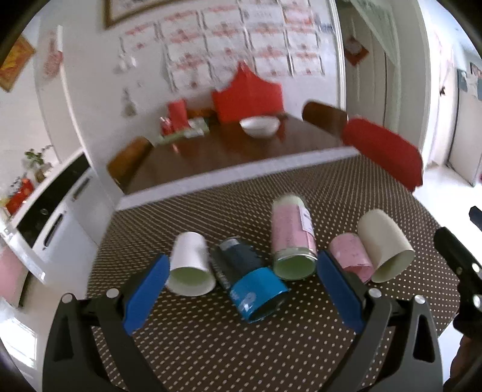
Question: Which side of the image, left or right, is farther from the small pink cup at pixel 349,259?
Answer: Left.

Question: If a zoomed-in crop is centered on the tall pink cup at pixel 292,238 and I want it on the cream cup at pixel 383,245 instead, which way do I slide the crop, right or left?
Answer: Right.

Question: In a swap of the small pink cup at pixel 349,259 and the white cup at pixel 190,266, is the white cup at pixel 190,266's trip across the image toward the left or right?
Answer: Right.

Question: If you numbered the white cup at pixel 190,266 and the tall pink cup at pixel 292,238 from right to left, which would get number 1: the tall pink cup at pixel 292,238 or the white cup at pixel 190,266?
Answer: The tall pink cup.

